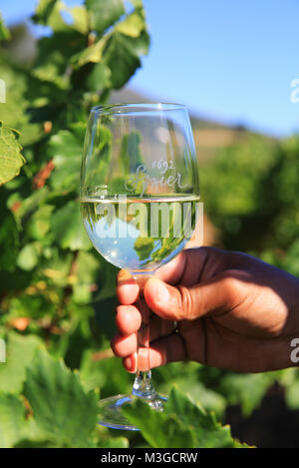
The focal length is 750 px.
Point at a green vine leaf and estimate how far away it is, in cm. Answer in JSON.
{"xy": [60, 401], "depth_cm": 37.1}
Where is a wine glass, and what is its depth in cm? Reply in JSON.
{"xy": [140, 208], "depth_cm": 48.3}
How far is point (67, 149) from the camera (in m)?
0.558
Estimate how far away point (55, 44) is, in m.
0.633
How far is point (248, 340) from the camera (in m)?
0.675
